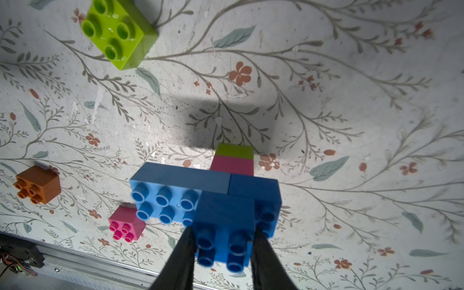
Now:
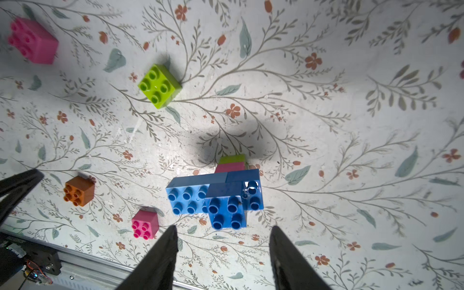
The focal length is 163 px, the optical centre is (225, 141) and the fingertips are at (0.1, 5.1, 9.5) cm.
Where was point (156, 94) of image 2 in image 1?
[114, 44]
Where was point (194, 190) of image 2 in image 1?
[175, 193]
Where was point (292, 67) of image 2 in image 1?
out of view
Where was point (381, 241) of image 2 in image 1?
[424, 248]
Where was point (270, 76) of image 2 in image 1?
[306, 9]
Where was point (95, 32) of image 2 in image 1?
out of view
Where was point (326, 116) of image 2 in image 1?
[390, 82]
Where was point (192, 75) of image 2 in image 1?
[174, 12]
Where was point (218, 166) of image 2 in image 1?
[216, 158]
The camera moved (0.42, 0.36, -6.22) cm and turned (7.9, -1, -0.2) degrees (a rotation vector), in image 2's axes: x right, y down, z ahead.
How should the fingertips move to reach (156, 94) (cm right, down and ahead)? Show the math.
Same point in image 1: (114, 44)
Lens distortion: small
With the camera's turn undone = (114, 44) rotated by (-7.9, 1, 0.2) degrees = (126, 73)
Disparity in x = 126 - 156 = -30 px
Pixels from centre = 126 - 225 = -99 px
Depth = (focal length * move right - pixels from centre * move ahead) / disparity = (163 * 0.42 - (-99) * (-6.22)) / (-30) = (68.46 - 615.78) / (-30) = -547.32 / (-30) = 18.2 cm
Right of the camera ≈ -7.7 cm
Down from the camera ≈ -4.9 cm
Offset = (right, down, depth) - fingertips = (-7.7, -4.9, 18.2) - (0.1, 5.1, 9.5) = (-7.8, -10.0, 8.7) cm
Would the fingertips close on that exact spot? no
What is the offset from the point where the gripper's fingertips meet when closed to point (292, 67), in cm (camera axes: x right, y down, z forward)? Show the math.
Same point in image 1: out of view, so can't triangulate
Depth by eye ≈ 16.3 cm
Right of the camera ≈ 6.8 cm
Down from the camera ≈ -7.0 cm
Offset = (right, down, depth) - fingertips = (6.8, -7.0, 16.3) - (0.1, 5.1, 9.5) = (6.7, -12.1, 6.8) cm
Would the fingertips close on that exact spot? no
